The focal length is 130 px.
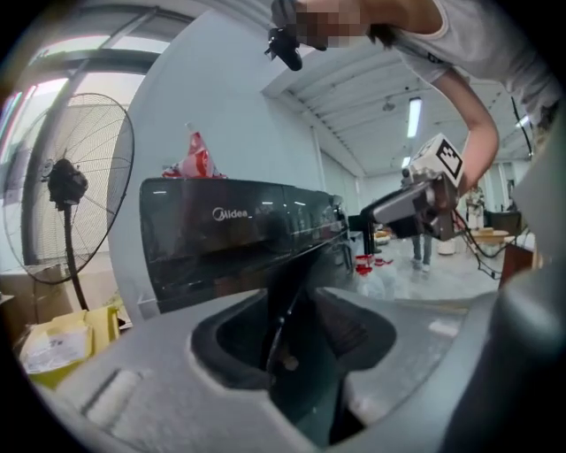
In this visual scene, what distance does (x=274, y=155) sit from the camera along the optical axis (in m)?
1.102

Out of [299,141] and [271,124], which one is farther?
[299,141]

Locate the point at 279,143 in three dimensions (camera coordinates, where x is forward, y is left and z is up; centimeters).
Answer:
(113.3, 5.7, 75.9)

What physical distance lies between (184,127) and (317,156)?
4.505ft

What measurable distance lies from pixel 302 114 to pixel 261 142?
780mm

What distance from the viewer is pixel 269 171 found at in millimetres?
1078

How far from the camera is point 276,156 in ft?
3.654

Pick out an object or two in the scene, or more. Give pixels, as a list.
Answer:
- Midea logo [233,214]

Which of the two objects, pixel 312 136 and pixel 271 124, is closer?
pixel 271 124

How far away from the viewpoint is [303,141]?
1342 millimetres

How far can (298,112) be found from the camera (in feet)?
4.189

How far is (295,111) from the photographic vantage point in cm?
124.7

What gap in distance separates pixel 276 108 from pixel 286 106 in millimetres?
165

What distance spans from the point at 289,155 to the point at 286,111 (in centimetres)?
51.5

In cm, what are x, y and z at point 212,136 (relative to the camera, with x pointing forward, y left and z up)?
(75.0, 50.1, 60.6)

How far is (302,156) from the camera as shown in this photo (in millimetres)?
1330

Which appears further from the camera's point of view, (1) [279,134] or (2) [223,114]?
(1) [279,134]

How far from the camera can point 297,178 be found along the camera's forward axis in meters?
1.302
